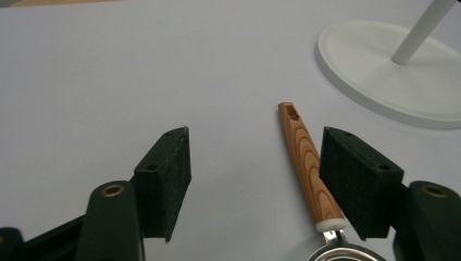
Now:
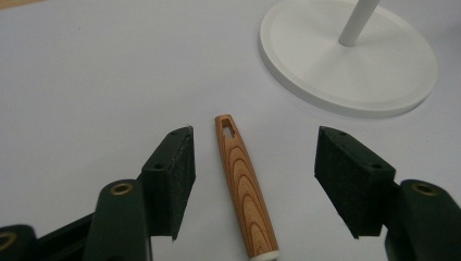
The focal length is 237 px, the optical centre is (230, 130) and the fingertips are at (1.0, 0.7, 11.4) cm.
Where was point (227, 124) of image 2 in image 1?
[291, 110]
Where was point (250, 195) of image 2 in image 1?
[316, 167]
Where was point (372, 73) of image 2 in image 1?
[425, 89]
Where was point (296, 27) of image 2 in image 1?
[351, 44]
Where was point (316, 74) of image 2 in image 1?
[372, 83]
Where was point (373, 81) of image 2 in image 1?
[427, 95]
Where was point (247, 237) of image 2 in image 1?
[315, 204]
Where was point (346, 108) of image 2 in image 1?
[402, 114]
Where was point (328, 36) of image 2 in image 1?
[381, 54]
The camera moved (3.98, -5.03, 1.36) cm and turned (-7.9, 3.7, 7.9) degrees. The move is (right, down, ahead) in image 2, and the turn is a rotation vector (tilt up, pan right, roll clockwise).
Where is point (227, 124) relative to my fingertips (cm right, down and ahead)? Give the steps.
Match in image 1: (291, 110)
Lens distortion: small
With the camera's turn undone = (291, 110) rotated by (7.9, -3.7, -7.9) degrees = (271, 70)
Disparity in y = 70 - 124 = -54 px
Pixels from centre = 70 - 130 = -60 px
Depth = (focal length * move down - pixels from centre * move ahead) / disparity = (237 * (-5.03) - (-60) * 1.36) / (-54) = (-1192.11 - (-81.6)) / (-54) = -1110.51 / (-54) = 20.6 cm
Right of the camera = (x - centre x) * depth / focal length = (227 - 230) * 20.6 / 237 = -0.3 cm
Down from the camera = (y - centre y) * depth / focal length = (124 - 130) * 20.6 / 237 = -0.5 cm
From the fingertips = (right, down, depth) - fingertips = (-0.3, -0.5, 20.6) - (1.0, 0.7, 11.4) = (-1.3, -1.2, 9.2) cm
If I closed now, would that point be between the fingertips? no
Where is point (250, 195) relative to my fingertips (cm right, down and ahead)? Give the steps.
Match in image 1: (316, 167)
Lens distortion: small
With the camera's turn undone = (316, 167) rotated by (7.9, -3.7, -7.9) degrees = (300, 123)
Disparity in y = 123 - 195 = -72 px
Pixels from centre = 123 - 130 = -7 px
Depth = (focal length * move down - pixels from centre * move ahead) / disparity = (237 * (-5.03) - (-7) * 1.36) / (-72) = (-1192.11 - (-9.52)) / (-72) = -1182.59 / (-72) = 16.4 cm
Right of the camera = (x - centre x) * depth / focal length = (250 - 230) * 16.4 / 237 = 1.4 cm
Down from the camera = (y - centre y) * depth / focal length = (195 - 130) * 16.4 / 237 = 4.5 cm
From the fingertips = (right, down, depth) - fingertips = (1.4, 4.5, 16.4) - (1.0, 0.7, 11.4) = (0.4, 3.8, 5.0) cm
If I closed now, would that point be between the fingertips? no
